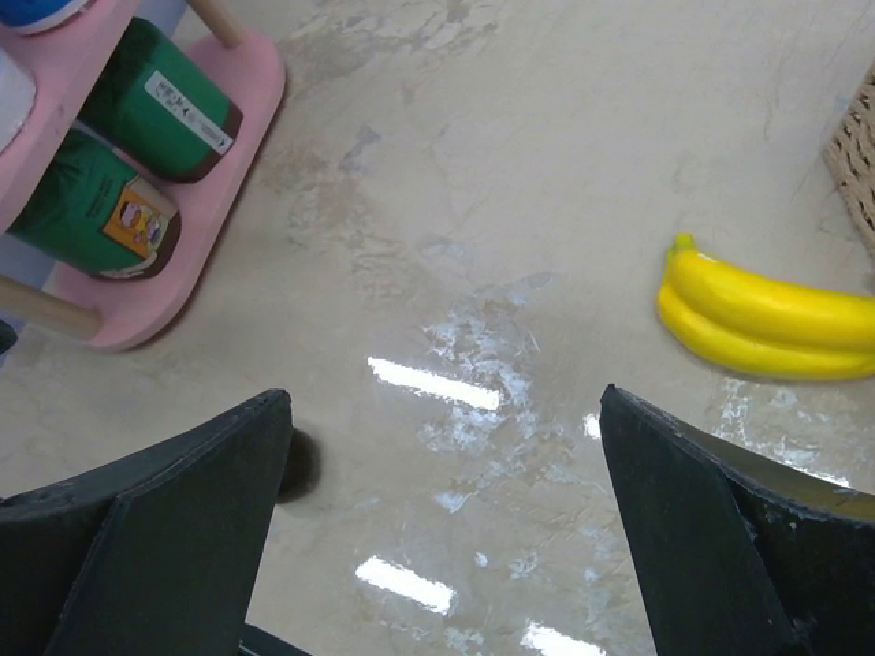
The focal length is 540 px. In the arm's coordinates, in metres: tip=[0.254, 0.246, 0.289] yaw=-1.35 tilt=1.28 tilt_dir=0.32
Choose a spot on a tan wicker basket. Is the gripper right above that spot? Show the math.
Tan wicker basket: at (849, 153)
Spot straight below the gripper: (560, 498)
Gap right in the picture: about 0.226 m
Gap up in the picture: about 0.224 m
Picture right, in the arm's axes = (cos(yaw), sin(yaw)) = (cos(-1.35), sin(-1.35)) = (0.219, -0.976)
Picture up, in the arm's axes = (-sin(yaw), cos(yaw)) = (0.976, 0.219)
Move = gap right * picture right + gap up * picture up = 0.226 * (0.219, -0.976) + 0.224 * (0.976, 0.219) = (0.268, -0.172) m
Target = tip + move = (0.254, 0.246) + (0.268, -0.172) = (0.522, 0.074) m
Length of the move = sqrt(0.268^2 + (-0.172)^2) = 0.318 m
Lined up (within 0.02 m)? 0.318 >= 0.02, so no
